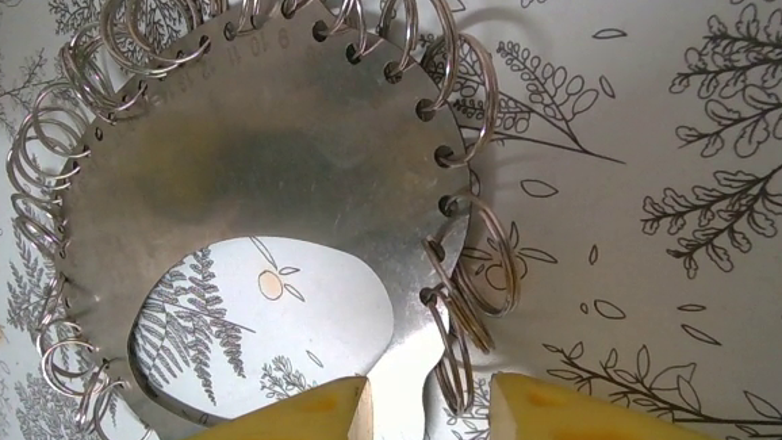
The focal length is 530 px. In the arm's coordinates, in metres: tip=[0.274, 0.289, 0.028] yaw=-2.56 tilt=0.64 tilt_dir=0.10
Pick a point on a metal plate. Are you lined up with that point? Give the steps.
Metal plate: at (268, 137)
Spot straight below the gripper: (467, 368)
Offset right in the picture ≈ -0.050 m
Offset up in the picture ≈ 0.045 m
Picture right, in the arm's axes = (cos(yaw), sin(yaw)) = (cos(-2.56), sin(-2.56)) = (-0.836, -0.549)
Picture up, in the arm's axes = (-sin(yaw), cos(yaw)) = (0.549, -0.836)
Move = offset right * picture right + offset up * picture up = -0.050 * (-0.836, -0.549) + 0.045 * (0.549, -0.836) = (0.067, -0.010) m
Goal = tip + move = (0.274, 0.289) + (0.067, -0.010) = (0.341, 0.279) m
Length of the move = sqrt(0.067^2 + (-0.010)^2) = 0.068 m
Lined up (within 0.02 m)? 0.068 >= 0.02, so no
